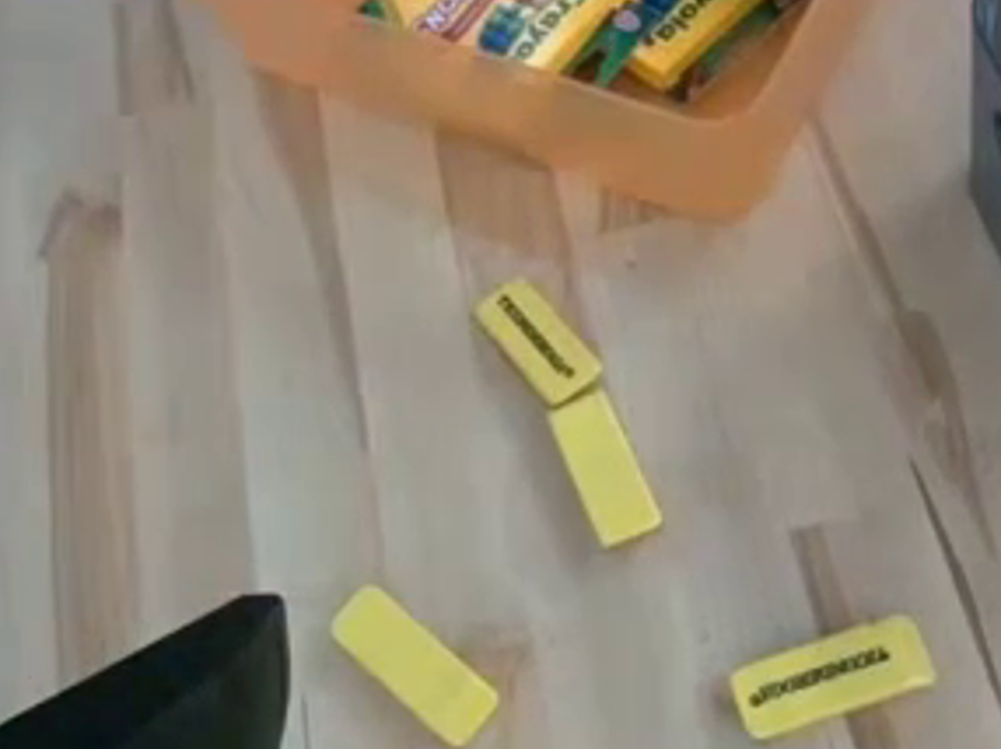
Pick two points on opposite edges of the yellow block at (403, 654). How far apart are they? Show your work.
Physical size ≈ 5.9 cm
Edges: (347, 603), (481, 726)
Apparent size = sqrt((481 - 347)^2 + (726 - 603)^2) = 182 px
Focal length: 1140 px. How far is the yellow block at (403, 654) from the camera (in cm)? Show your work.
Distance from the camera = focal length * physical size / apparent size = 1140 * 5.9 / 182 = 37.0 cm
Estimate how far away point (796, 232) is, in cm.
40.4
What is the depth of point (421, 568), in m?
0.38
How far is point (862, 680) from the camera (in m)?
0.33
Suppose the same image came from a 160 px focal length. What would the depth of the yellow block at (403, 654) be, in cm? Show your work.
Distance from the camera = focal length * physical size / apparent size = 160 * 5.9 / 182 = 5.2 cm
